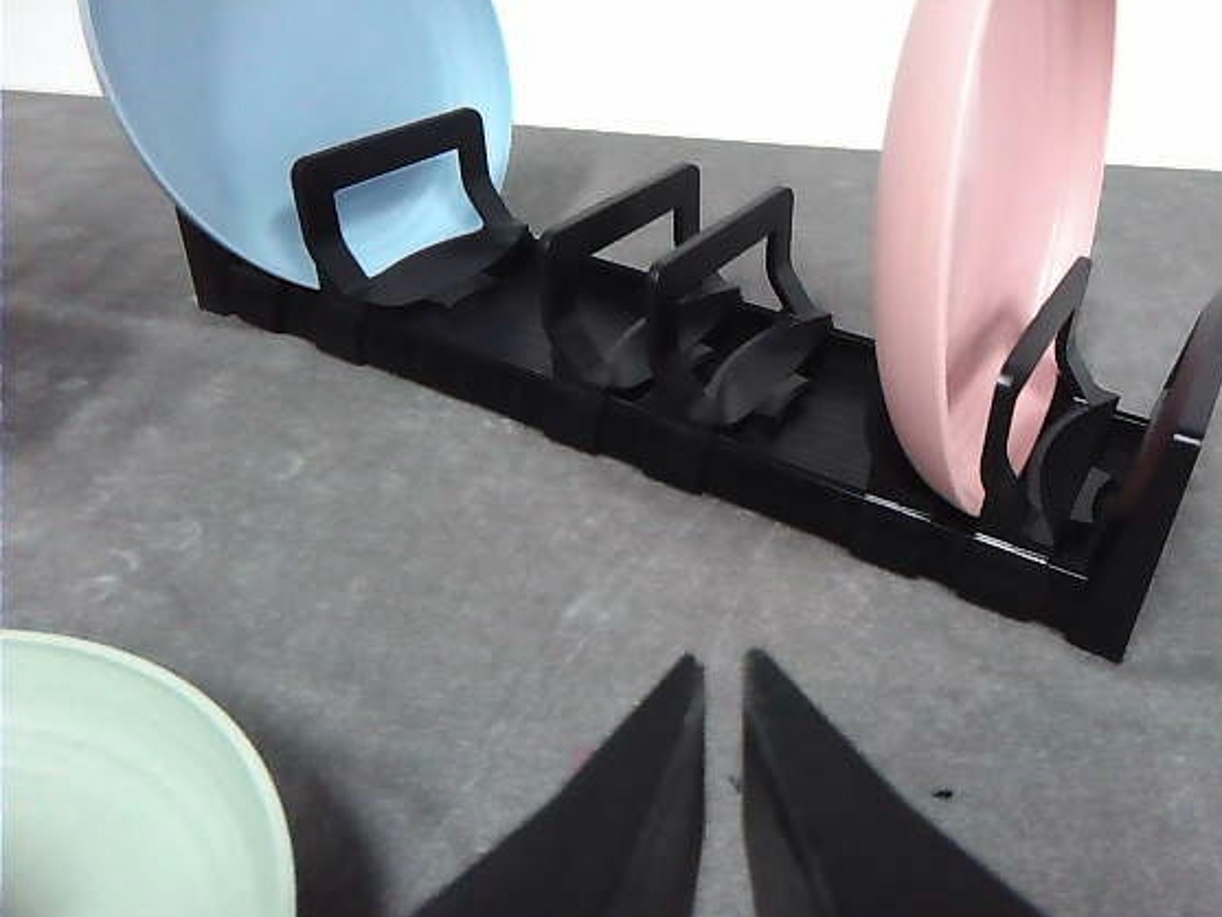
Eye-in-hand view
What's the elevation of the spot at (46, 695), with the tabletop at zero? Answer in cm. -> The spot at (46, 695) is 1.9 cm above the tabletop.
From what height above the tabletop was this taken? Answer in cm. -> The camera is 21.0 cm above the tabletop.
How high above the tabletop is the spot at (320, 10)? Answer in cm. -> Relative to the tabletop, the height of the spot at (320, 10) is 11.4 cm.
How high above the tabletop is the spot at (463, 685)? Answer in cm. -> Measured up from the tabletop, the spot at (463, 685) is at 0.0 cm.
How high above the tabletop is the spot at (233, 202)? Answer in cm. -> Relative to the tabletop, the height of the spot at (233, 202) is 5.8 cm.
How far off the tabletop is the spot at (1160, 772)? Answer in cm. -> Measured up from the tabletop, the spot at (1160, 772) is at 0.0 cm.
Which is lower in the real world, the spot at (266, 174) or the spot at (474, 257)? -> The one that's lower is the spot at (474, 257).
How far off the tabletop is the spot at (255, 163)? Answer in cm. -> The spot at (255, 163) is 6.6 cm above the tabletop.
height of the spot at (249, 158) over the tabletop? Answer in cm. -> Relative to the tabletop, the height of the spot at (249, 158) is 6.8 cm.
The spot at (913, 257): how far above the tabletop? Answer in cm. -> The spot at (913, 257) is 11.6 cm above the tabletop.
